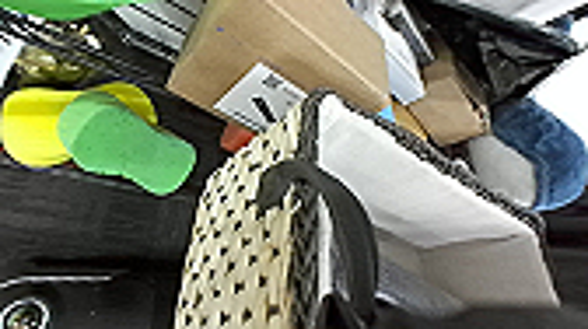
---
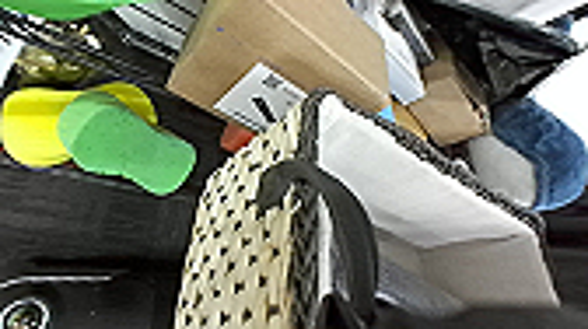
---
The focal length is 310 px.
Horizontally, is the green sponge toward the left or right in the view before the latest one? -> Left
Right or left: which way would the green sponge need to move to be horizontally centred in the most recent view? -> Right
